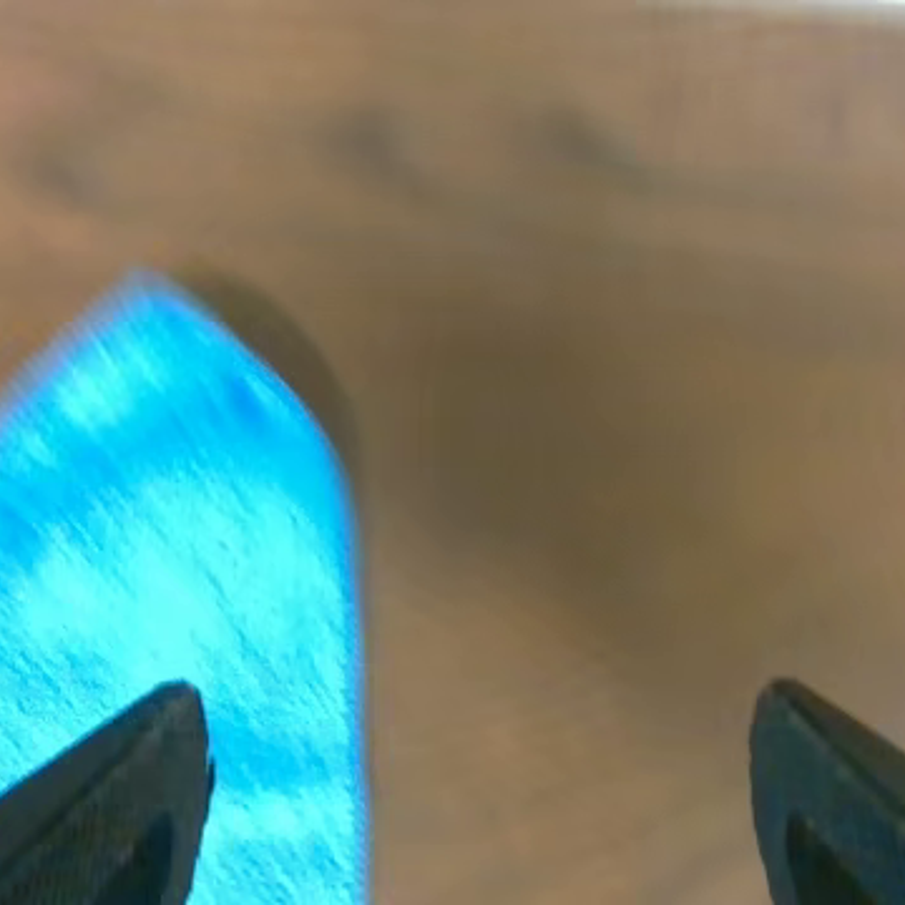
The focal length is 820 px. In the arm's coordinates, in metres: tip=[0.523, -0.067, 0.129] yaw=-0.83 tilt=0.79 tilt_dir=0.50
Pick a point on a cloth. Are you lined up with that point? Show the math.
Cloth: at (109, 556)
Going straight down, the gripper lands at: (351, 735)
Error right in the image ≈ -0.068 m
Error up in the image ≈ 0.044 m
Image right, in the arm's axes = (cos(yaw), sin(yaw)) = (cos(-0.83), sin(-0.83)) = (0.675, -0.738)
Image up, in the arm's axes = (-sin(yaw), cos(yaw)) = (0.738, 0.675)
Move = error right · image right + error up · image up = -0.068 · (0.675, -0.738) + 0.044 · (0.738, 0.675) = (-0.013, 0.080) m
Target = tip + move = (0.523, -0.067) + (-0.013, 0.080) = (0.510, 0.013) m
Distance to move = √((-0.013)² + 0.080²) = 0.081 m
Lined up (within 0.02 m)? 0.081 ≥ 0.02, so no
